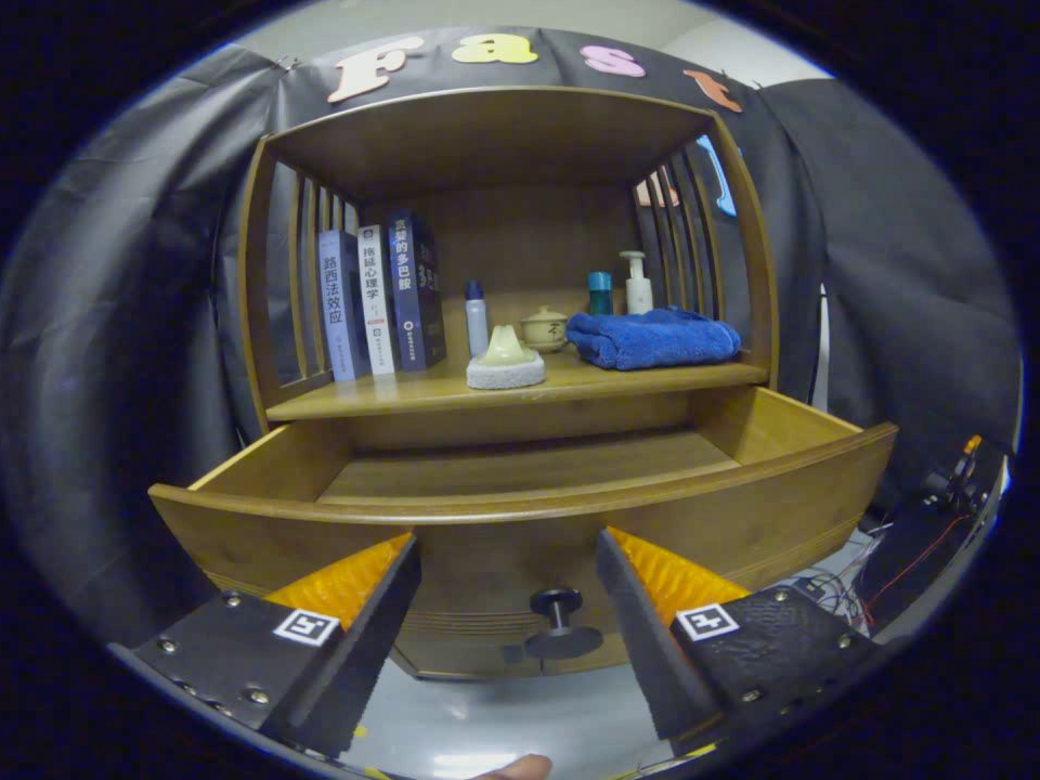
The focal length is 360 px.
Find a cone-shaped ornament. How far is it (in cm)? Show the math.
Position in the image: (506, 361)
Edges: (477, 357), (542, 357)
Apparent size = 542 - 477 = 65 px
Real size ≈ 6.2 cm
Depth = focal length * real size / apparent size = 360 * 6.2 / 65 = 34.3 cm
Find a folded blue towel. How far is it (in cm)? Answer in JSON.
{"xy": [653, 337], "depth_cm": 34.9}
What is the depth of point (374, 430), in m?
0.478
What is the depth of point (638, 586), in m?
0.093
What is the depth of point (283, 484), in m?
0.288
